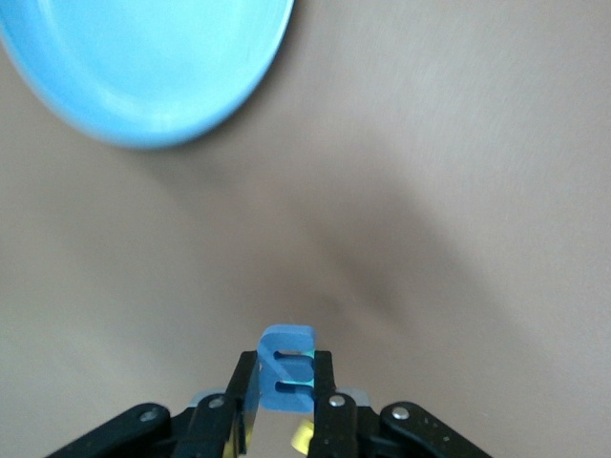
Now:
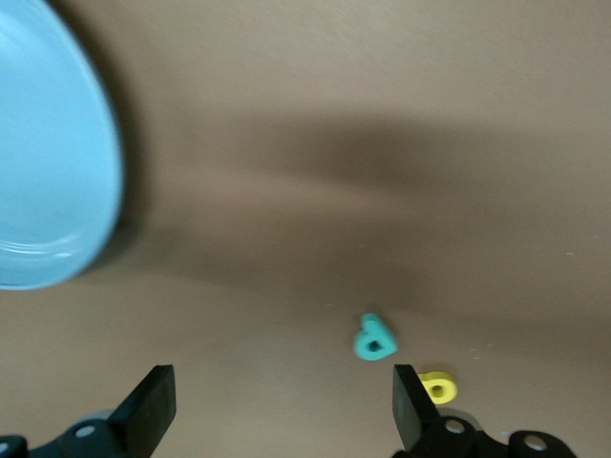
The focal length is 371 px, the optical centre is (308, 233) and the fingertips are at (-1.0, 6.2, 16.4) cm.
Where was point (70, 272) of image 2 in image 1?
[123, 136]
